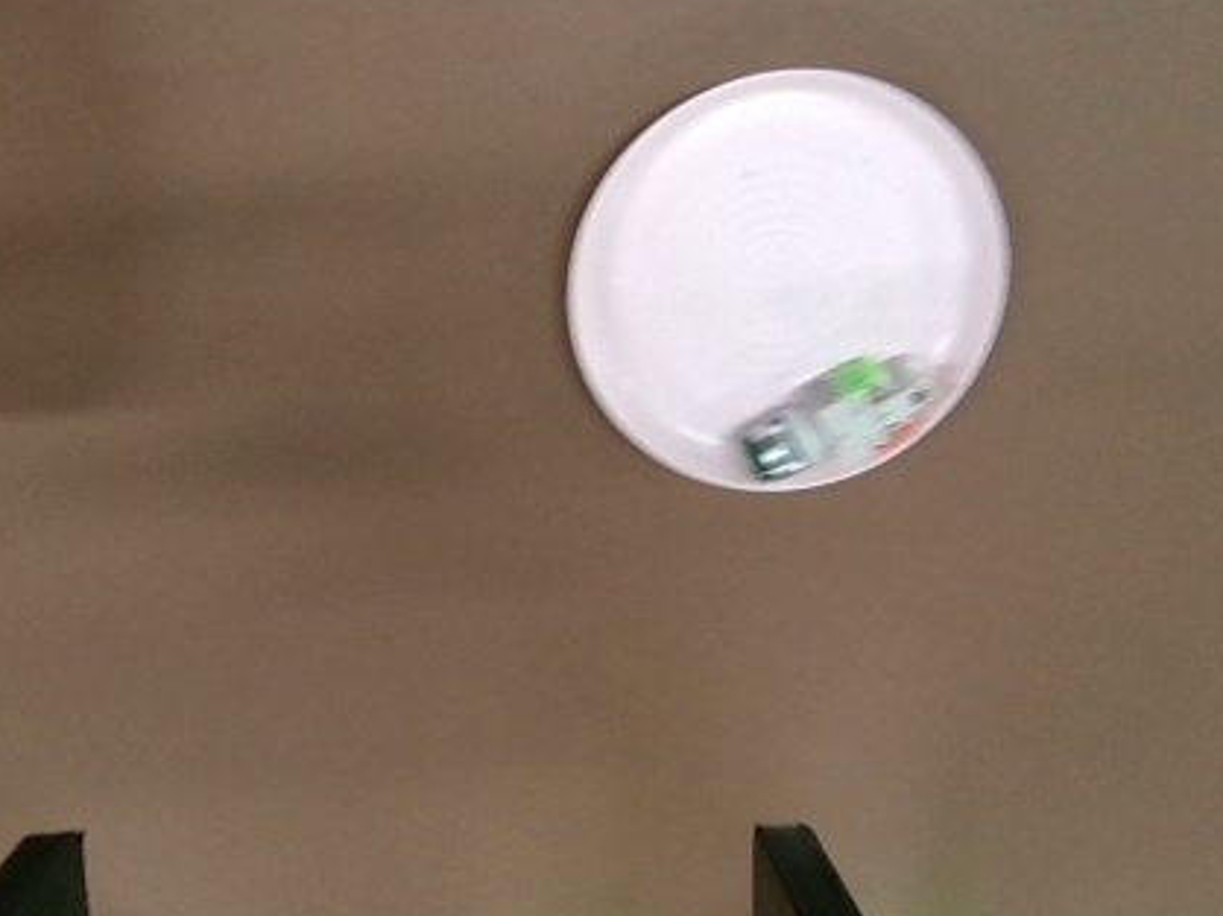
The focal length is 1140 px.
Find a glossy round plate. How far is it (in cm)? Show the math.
Location: (797, 226)
Edges: (569, 280), (1005, 280)
Apparent span = 1005 − 569 = 436 px
Actual span ≈ 18.7 cm
Depth = focal length × actual span ÷ apparent span = 1140 × 18.7 ÷ 436 = 48.9 cm
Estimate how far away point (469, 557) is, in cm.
55.9
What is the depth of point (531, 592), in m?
0.564
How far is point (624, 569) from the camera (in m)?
0.557
